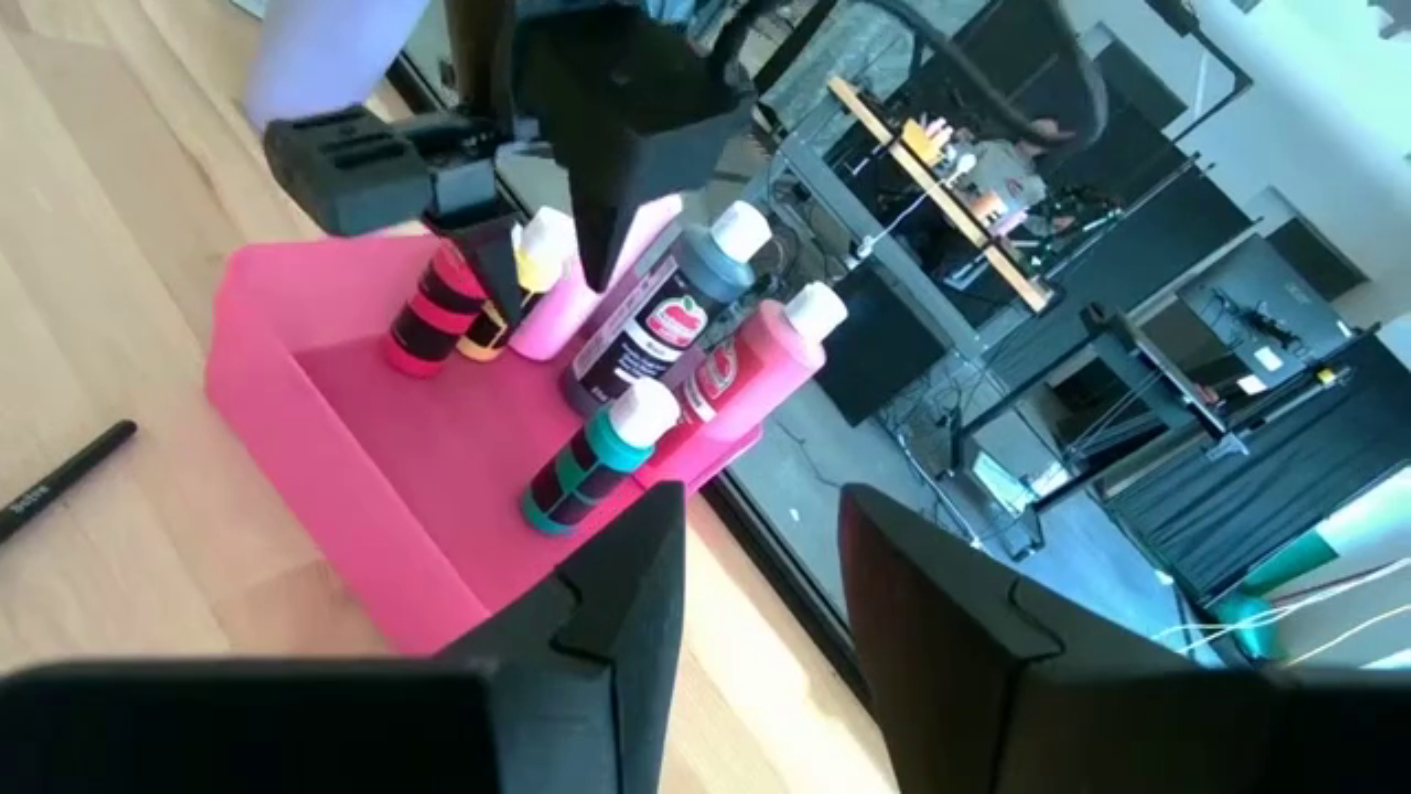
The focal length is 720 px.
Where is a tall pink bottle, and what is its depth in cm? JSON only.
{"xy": [757, 367], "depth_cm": 39.6}
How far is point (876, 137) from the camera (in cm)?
286.3
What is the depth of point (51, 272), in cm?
29.2
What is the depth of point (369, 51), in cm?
40.4
